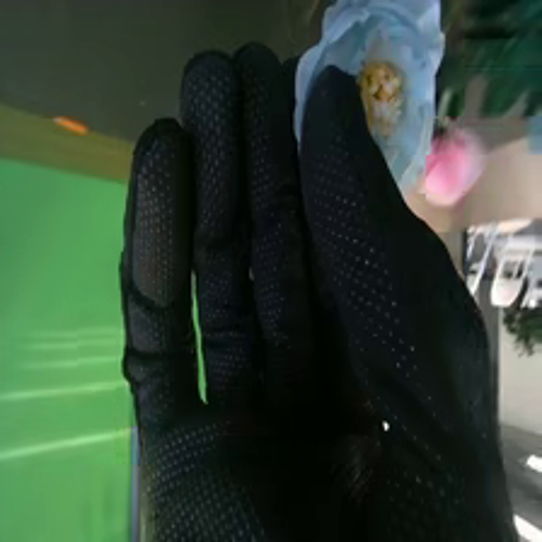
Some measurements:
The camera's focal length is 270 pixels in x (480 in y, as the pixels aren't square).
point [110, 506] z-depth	1112 millimeters
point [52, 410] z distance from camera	1003 millimeters
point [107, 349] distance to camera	1101 millimeters
